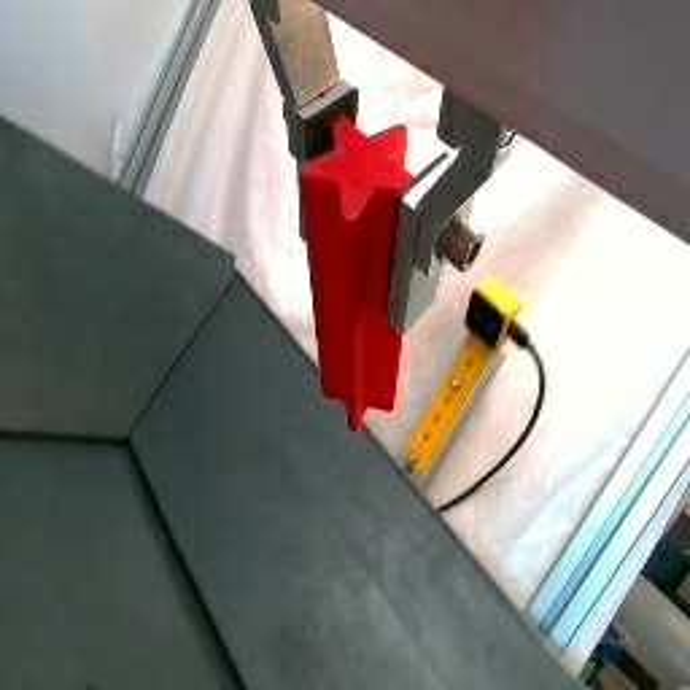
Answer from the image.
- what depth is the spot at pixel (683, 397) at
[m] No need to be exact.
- 0.39 m
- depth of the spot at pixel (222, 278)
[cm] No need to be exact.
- 57 cm
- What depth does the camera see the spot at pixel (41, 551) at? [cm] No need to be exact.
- 31 cm
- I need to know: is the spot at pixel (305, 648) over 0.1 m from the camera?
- yes
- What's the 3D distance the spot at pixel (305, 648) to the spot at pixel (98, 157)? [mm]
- 854 mm
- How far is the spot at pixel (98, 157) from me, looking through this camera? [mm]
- 867 mm
